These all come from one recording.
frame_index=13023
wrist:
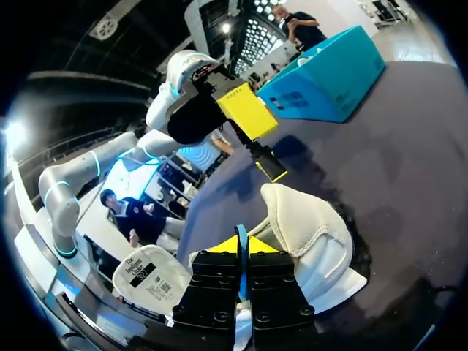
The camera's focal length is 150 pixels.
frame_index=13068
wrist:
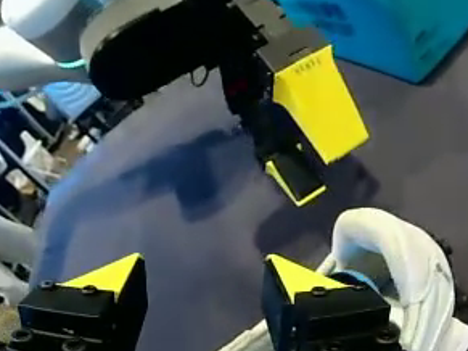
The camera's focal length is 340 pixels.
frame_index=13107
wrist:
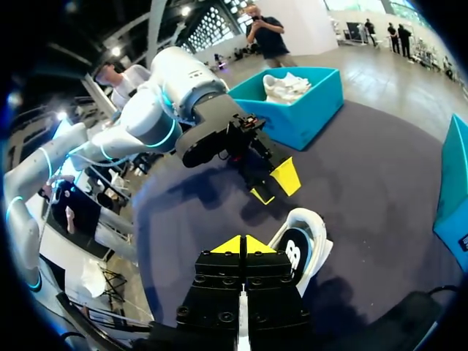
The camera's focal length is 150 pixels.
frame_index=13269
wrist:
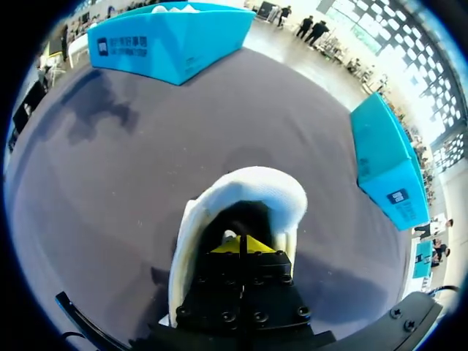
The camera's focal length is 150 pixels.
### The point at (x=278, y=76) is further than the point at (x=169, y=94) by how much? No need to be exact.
5 in.

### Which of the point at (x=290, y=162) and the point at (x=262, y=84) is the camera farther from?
The point at (x=262, y=84).

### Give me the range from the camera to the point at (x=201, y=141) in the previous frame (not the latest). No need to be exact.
7 in.

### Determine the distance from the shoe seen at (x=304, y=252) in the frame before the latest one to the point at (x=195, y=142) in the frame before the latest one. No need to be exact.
7 in.

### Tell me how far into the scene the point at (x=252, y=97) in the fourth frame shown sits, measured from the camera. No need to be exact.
10 in.

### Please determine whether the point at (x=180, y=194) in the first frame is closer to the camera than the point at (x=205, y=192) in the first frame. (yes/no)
No.

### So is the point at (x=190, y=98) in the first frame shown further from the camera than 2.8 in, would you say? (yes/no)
Yes.

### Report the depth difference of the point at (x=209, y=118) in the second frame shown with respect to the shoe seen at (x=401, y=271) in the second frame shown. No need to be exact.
17 in.

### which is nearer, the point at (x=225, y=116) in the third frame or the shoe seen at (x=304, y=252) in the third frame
The shoe seen at (x=304, y=252) in the third frame.

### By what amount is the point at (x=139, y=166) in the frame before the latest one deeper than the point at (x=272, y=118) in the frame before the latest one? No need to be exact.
103 in.

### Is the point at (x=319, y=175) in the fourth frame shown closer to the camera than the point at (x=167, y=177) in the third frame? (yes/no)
Yes.

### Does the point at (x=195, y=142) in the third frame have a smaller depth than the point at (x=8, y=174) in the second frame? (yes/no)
Yes.

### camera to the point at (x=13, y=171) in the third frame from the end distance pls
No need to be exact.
126 in.

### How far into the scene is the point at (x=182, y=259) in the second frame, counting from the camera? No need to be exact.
14 in.

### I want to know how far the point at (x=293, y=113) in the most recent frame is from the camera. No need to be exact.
11 in.

